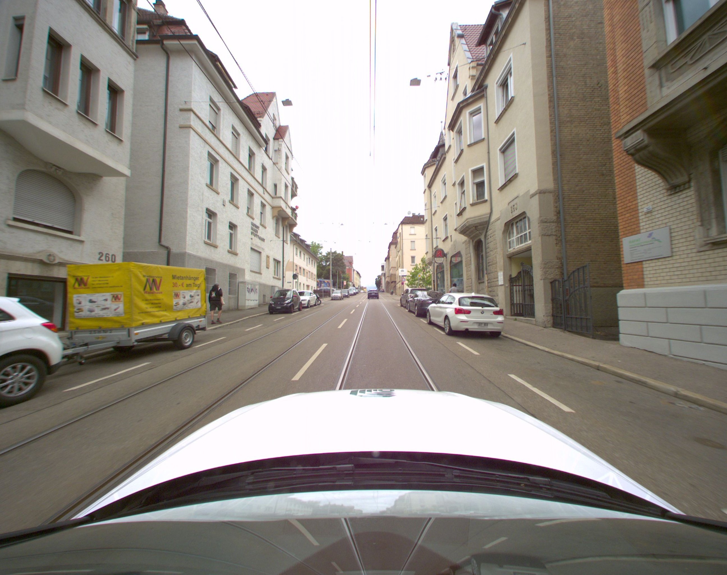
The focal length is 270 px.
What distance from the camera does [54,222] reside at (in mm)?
7899

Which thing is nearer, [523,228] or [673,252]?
[673,252]

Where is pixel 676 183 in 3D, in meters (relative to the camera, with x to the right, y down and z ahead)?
(6.04, -1.98, 5.33)

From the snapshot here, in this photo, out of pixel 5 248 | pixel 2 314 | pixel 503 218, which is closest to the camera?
pixel 2 314

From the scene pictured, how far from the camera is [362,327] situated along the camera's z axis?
10471mm

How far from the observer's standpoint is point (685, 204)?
5263 mm

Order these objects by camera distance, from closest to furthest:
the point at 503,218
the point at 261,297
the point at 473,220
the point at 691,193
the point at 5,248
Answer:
the point at 691,193
the point at 5,248
the point at 503,218
the point at 473,220
the point at 261,297

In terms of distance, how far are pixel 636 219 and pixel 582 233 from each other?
12.6 feet

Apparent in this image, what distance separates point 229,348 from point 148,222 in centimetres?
1045

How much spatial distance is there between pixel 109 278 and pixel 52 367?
2.27 meters

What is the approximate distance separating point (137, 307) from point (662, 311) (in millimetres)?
11099

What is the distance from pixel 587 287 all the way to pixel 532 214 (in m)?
3.14

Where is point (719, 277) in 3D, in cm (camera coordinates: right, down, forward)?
(613, -15, 476)

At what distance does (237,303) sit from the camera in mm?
17956

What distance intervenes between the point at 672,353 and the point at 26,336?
11117mm

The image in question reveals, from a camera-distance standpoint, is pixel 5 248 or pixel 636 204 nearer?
pixel 636 204

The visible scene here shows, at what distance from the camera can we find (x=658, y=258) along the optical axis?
18.8 ft

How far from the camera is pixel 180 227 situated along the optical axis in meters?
13.2

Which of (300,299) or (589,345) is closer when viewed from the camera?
(589,345)

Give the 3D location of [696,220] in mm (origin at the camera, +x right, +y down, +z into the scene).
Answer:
(6084, -1191, 5042)

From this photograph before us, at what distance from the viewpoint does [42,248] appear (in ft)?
24.2

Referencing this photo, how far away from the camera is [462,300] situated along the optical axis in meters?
9.18

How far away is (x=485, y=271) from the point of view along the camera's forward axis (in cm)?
1535
